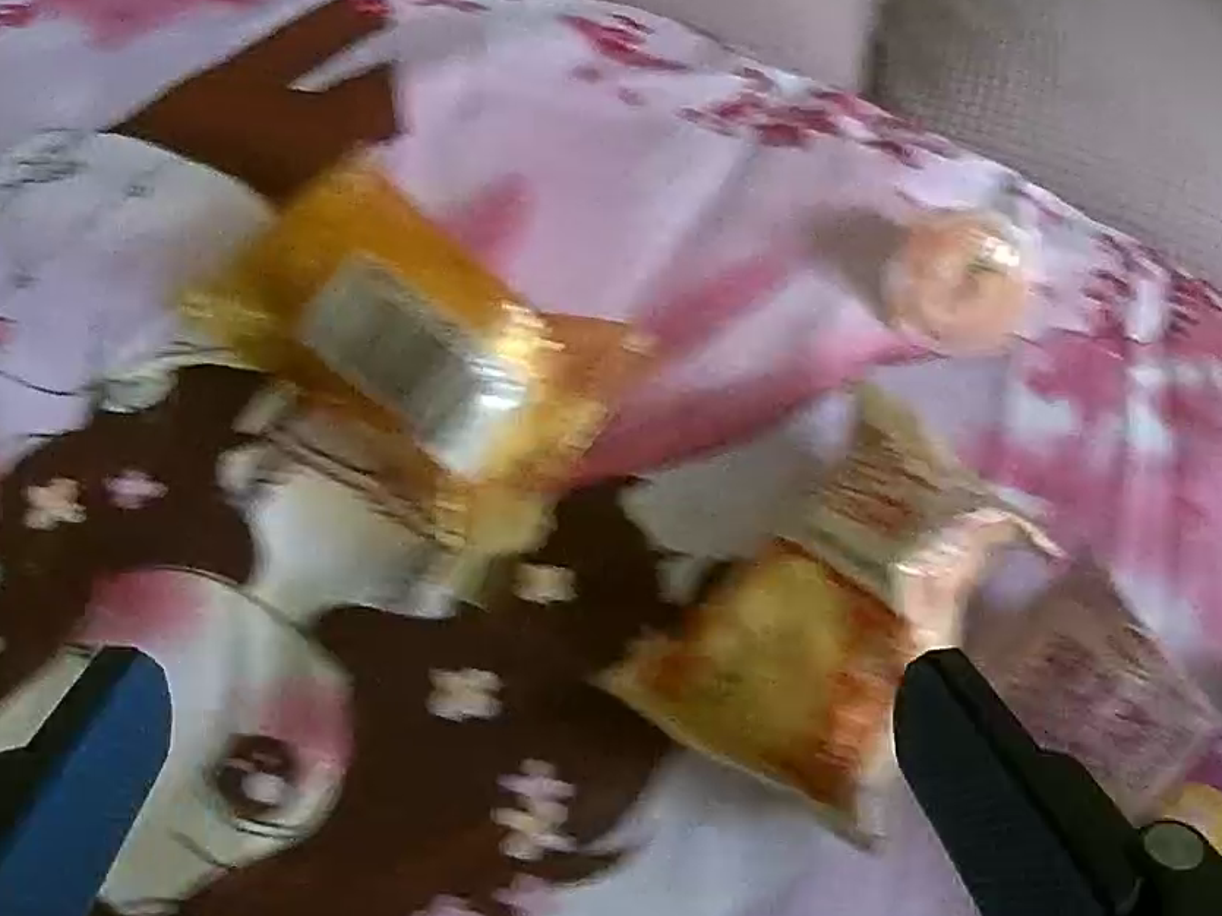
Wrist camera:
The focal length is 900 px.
> Sweeping across the picture rightward, which of the orange-and-cream Swiss roll packet @ x=777, y=676 or the barcode gets touched last?
The orange-and-cream Swiss roll packet.
> Suppose a light puff of air blows the orange-and-cream Swiss roll packet @ x=777, y=676 slightly toward the camera's left. Do the orange-and-cream Swiss roll packet @ x=777, y=676 and the barcode end up closer together or further apart?
Closer together.
